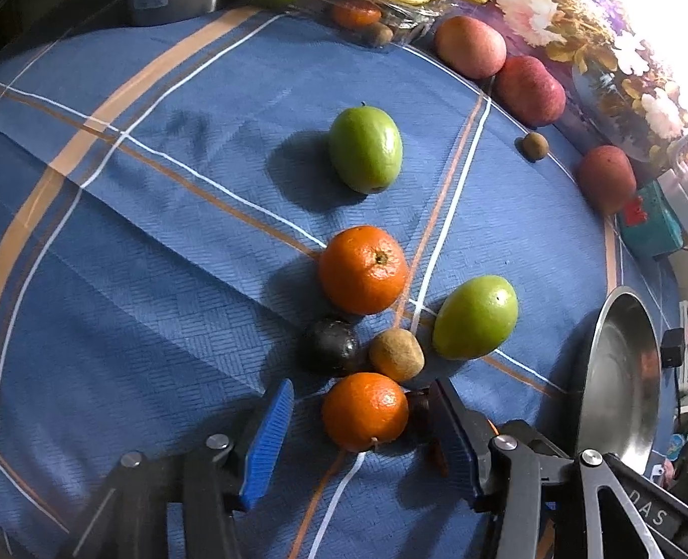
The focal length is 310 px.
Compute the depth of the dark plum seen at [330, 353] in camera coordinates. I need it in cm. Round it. 12 centimetres or so.
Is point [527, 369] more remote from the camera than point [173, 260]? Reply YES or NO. YES.
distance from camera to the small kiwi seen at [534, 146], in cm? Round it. I'd estimate 22 centimetres.
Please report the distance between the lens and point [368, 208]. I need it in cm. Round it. I'd say 16 centimetres.
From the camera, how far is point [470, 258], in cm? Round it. Close to 18 centimetres.
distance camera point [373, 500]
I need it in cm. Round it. I'd say 12 centimetres.
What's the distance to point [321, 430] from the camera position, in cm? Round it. Close to 13 centimetres.
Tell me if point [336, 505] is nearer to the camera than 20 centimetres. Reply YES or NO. YES.
